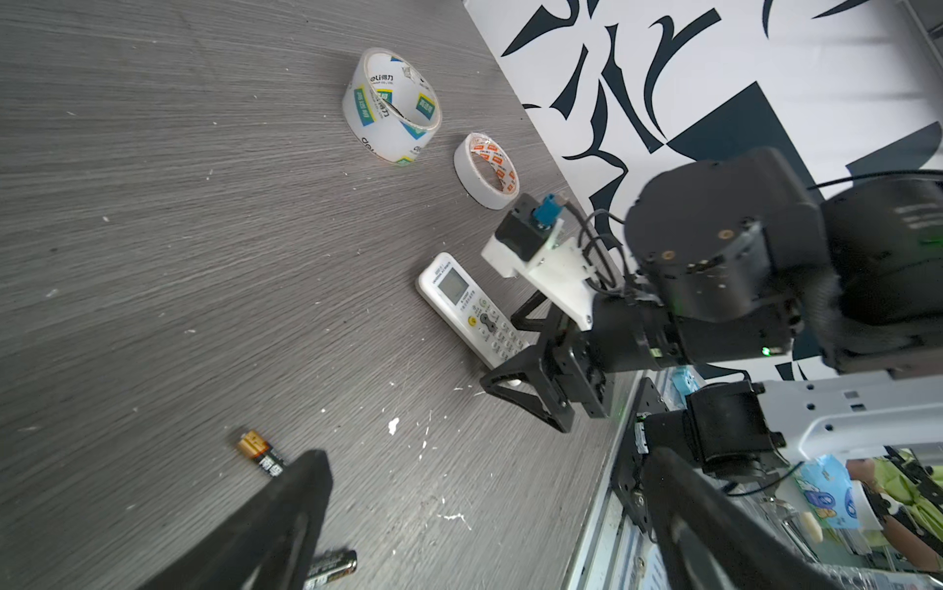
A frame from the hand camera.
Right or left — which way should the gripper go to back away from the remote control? Right.
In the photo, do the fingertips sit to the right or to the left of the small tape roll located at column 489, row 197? Left.
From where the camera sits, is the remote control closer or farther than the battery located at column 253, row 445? Farther.
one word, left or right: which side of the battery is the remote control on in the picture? Right.
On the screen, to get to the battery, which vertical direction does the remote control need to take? Down.
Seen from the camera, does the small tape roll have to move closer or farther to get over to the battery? Closer.
